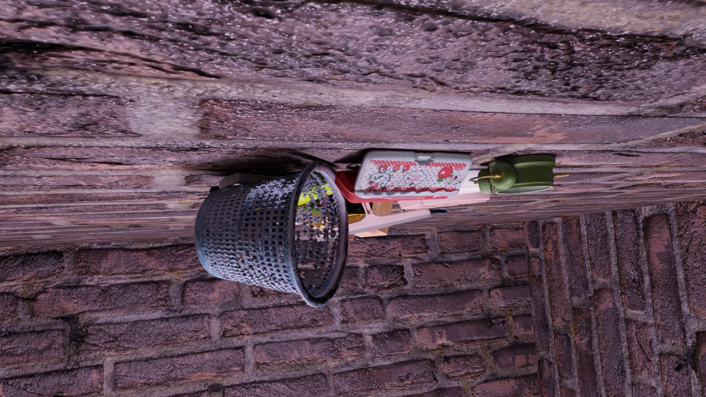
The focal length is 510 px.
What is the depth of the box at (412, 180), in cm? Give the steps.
Opposite edges: (336, 176), (469, 170)
Actual size parallel to the image plane ~ 21.5 cm
Apparent size = sqrt((469 - 336)**2 + (176 - 170)**2) = 133 px
Distance = focal length * actual size / apparent size = 510 * 21.5 / 133 = 82.4 cm
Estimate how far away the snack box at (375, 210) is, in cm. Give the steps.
Opposite edges: (348, 214), (390, 214)
Actual size parallel to the image plane ~ 9.6 cm
Apparent size = 390 - 348 = 42 px
Distance = focal length * actual size / apparent size = 510 * 9.6 / 42 = 116.6 cm
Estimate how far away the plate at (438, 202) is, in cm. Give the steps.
Opposite edges: (400, 207), (490, 195)
Actual size parallel to the image plane ~ 22.3 cm
Apparent size = sqrt((490 - 400)**2 + (207 - 195)**2) = 91 px
Distance = focal length * actual size / apparent size = 510 * 22.3 / 91 = 125.0 cm
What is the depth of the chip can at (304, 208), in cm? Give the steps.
Opposite edges: (275, 213), (337, 206)
Actual size parallel to the image plane ~ 15.2 cm
Apparent size = sqrt((337 - 275)**2 + (213 - 206)**2) = 62 px
Distance = focal length * actual size / apparent size = 510 * 15.2 / 62 = 125.0 cm
